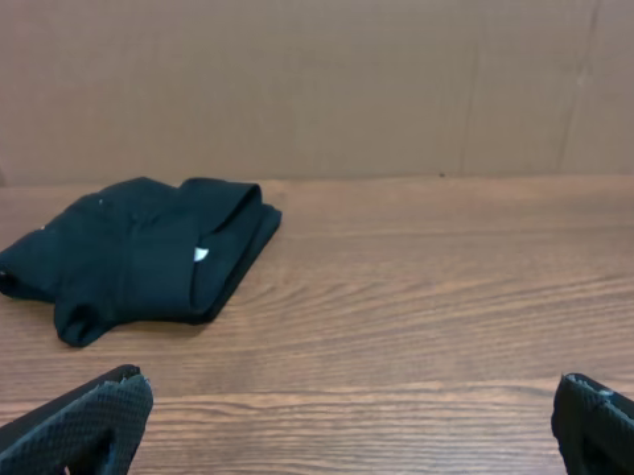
<question>By how much does the camera's distance to the plain cardboard wall at <390, 79> exceed its distance to the small white label at <204, 255>? Give it in cm.</question>
<answer>About 14.9 centimetres.</answer>
<question>Which is farther away in this picture, the spot at <519, 440> or the spot at <377, 182>?</question>
<answer>The spot at <377, 182>.</answer>
<question>Tell me if the spot at <237, 215> is beyond 20 centimetres from the camera. Reply YES or NO.</question>
<answer>YES.</answer>
